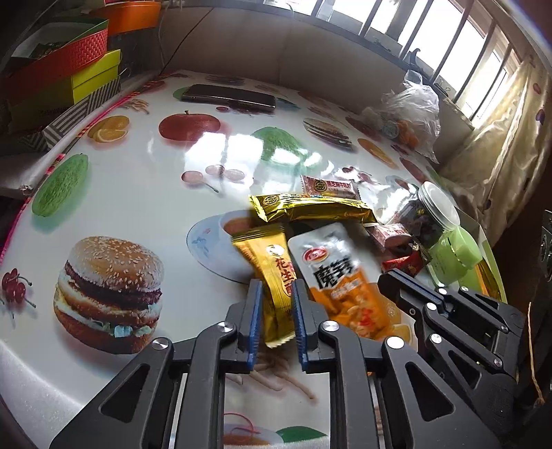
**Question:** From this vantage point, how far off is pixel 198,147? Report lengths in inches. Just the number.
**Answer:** 8

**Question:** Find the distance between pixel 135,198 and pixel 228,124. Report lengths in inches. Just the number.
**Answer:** 7

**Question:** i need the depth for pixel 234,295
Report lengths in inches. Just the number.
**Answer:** 5

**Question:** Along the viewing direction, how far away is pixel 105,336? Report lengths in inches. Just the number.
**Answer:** 4

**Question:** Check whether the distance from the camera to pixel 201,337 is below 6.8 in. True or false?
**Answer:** True.

